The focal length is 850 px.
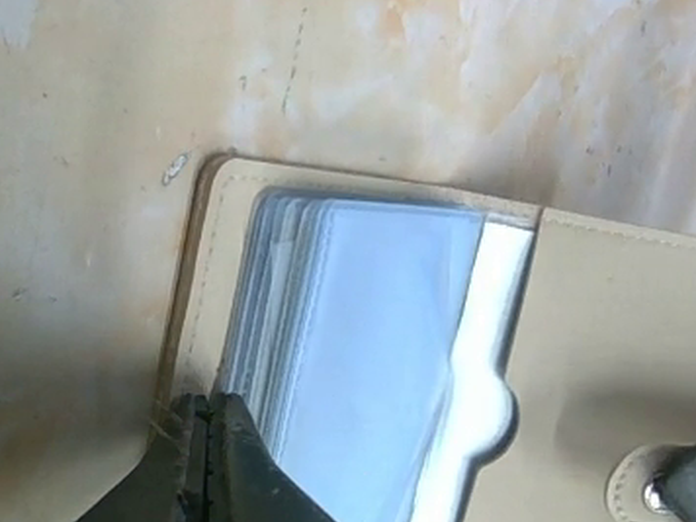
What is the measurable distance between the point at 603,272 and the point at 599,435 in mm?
38

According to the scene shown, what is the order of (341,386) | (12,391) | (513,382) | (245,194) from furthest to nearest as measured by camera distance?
(513,382) → (341,386) → (245,194) → (12,391)

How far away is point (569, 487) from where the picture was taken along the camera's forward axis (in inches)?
7.98

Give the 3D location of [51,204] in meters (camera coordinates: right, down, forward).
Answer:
(-0.042, -0.008, 0.115)

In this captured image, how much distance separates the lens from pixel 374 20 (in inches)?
6.44

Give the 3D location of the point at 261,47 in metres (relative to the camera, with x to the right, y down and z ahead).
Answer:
(-0.015, -0.035, 0.141)

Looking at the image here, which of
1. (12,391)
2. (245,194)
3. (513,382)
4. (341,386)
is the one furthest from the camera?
(513,382)

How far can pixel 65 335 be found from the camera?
4.83 inches

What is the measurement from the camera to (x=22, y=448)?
4.79 inches

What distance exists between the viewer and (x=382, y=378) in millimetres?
180

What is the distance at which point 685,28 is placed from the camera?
0.988 ft

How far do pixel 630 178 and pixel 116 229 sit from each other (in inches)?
8.61

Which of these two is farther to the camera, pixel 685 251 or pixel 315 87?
pixel 685 251

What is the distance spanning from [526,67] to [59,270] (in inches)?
5.51

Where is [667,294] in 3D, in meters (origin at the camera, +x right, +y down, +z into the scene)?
(0.070, 0.008, 0.203)

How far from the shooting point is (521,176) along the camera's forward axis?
235 millimetres

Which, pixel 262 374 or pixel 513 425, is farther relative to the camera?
pixel 513 425

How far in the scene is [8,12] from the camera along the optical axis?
0.335 ft

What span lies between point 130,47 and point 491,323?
4.41 inches

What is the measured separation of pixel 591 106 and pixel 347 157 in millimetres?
115

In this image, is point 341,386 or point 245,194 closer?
point 245,194

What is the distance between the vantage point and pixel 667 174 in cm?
33.4

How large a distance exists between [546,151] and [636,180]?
7.9cm
